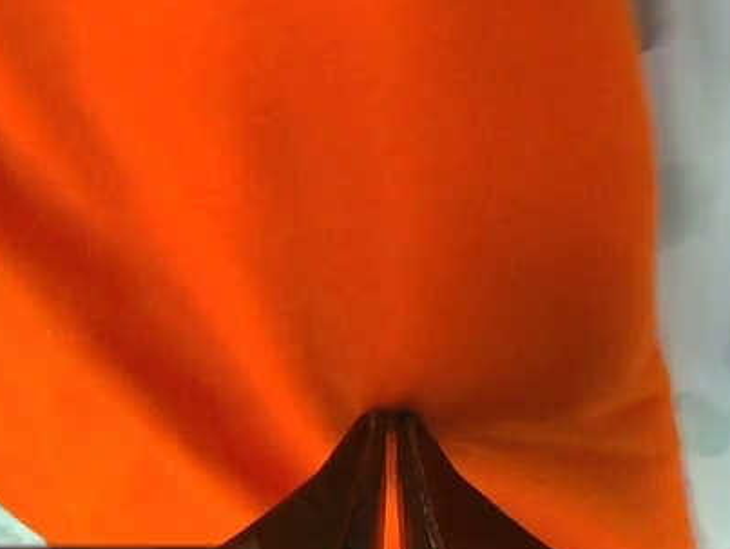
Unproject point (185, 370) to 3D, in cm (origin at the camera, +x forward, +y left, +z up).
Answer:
(16.5, 4.1, -2.2)

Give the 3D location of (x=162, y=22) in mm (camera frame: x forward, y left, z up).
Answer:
(105, 29, 35)

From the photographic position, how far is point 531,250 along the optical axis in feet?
0.360

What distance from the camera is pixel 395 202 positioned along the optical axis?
113mm

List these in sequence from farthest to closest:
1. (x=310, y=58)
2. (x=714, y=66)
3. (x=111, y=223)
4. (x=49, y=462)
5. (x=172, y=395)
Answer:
(x=49, y=462)
(x=172, y=395)
(x=111, y=223)
(x=310, y=58)
(x=714, y=66)

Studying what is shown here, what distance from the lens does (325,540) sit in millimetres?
79

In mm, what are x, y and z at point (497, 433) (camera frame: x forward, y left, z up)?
(140, -27, -32)

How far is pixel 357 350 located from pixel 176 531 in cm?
12.4

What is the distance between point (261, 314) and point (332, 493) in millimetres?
53

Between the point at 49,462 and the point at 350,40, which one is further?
the point at 49,462

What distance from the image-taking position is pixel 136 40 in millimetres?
109

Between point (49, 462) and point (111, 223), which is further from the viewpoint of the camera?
point (49, 462)

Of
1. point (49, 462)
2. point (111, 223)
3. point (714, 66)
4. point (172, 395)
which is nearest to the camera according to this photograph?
point (714, 66)

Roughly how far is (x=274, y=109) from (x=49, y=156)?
1.92 inches

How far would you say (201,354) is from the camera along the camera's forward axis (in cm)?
15.9

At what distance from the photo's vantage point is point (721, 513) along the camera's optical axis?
0.452 feet

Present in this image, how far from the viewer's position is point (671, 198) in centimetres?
9.4

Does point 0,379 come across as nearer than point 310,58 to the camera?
No

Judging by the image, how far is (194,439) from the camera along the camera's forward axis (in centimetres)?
18.5

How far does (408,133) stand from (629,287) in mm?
40

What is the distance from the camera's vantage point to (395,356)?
0.136 m

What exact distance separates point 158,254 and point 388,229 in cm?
5.0

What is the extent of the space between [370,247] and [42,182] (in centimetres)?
6.5
